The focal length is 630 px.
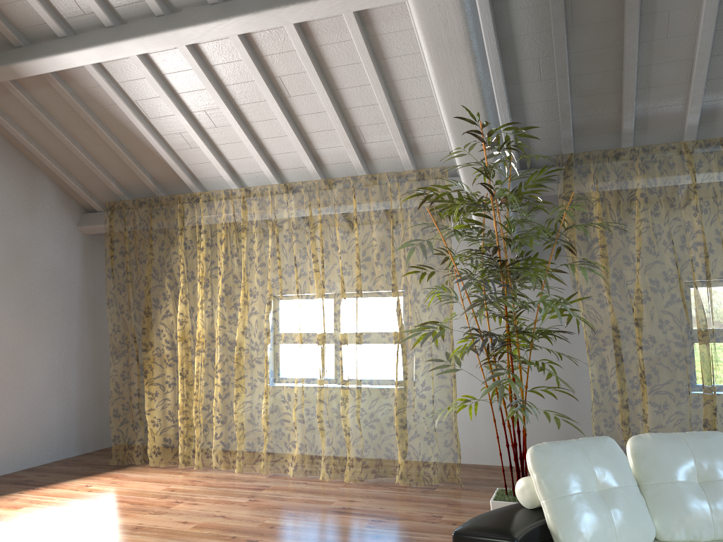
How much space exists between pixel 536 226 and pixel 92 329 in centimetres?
507

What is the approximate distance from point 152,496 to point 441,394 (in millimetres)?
8048

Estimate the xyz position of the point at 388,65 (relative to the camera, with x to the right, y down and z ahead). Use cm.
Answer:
(19, -147, 447)

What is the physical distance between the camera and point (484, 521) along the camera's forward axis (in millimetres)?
2422

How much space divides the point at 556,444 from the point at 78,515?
3441 mm

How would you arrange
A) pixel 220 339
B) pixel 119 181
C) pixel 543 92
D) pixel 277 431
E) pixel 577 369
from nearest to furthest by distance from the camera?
pixel 543 92, pixel 577 369, pixel 119 181, pixel 277 431, pixel 220 339

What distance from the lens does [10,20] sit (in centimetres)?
460

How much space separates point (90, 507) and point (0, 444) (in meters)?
1.67

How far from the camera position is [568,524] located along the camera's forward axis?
2388 millimetres

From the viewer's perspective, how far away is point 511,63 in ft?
14.1

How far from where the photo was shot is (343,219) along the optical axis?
45.1 ft

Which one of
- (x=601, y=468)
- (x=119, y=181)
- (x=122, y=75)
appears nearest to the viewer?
(x=601, y=468)

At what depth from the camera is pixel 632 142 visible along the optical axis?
15.5 ft

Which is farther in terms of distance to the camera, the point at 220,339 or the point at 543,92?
the point at 220,339

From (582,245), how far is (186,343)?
16609mm

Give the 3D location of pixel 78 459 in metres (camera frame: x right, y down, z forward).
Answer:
(-2.83, 1.88, 6.25)

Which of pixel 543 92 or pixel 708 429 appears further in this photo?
pixel 708 429

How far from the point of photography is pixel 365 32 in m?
4.25

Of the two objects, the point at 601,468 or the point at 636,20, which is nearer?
the point at 601,468

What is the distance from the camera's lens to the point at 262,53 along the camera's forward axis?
4535 millimetres

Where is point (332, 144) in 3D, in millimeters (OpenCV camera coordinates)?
(-241, -1070, 5285)

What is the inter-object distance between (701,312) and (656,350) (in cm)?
996

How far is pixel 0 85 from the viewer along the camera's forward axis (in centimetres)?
523
